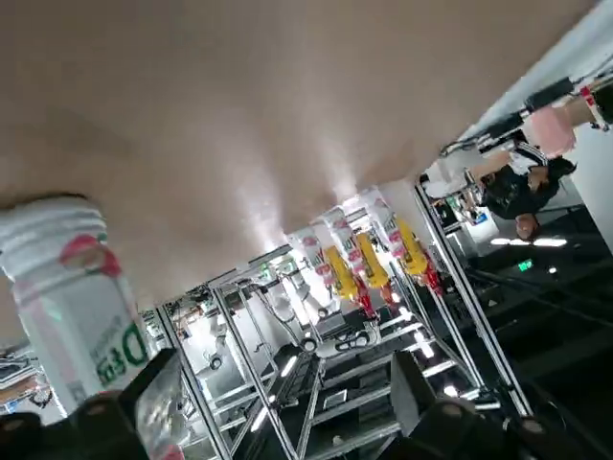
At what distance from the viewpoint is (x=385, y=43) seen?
0.803 ft

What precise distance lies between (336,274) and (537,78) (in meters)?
0.748

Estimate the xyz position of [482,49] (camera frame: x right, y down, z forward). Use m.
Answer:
(0.161, -0.172, 0.341)

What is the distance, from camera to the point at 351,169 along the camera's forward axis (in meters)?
0.621

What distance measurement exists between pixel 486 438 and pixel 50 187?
0.257 metres

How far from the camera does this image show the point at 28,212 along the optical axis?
0.229 m

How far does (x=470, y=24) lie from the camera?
0.908ft

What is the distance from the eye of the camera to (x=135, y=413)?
0.350ft

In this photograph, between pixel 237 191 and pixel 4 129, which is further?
pixel 237 191

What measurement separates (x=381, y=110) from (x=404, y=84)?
0.048 m

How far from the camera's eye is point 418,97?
1.290 ft

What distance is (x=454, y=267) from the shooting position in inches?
53.72

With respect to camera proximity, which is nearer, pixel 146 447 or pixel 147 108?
pixel 146 447

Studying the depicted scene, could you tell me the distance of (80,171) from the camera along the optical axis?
0.738 feet

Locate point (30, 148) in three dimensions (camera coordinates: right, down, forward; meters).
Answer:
(-0.137, -0.043, 0.182)

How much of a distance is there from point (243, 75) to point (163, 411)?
0.170 meters

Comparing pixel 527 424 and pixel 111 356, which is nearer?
pixel 527 424

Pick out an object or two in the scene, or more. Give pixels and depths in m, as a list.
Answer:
- drink bottle (76, 298): 0.226 m
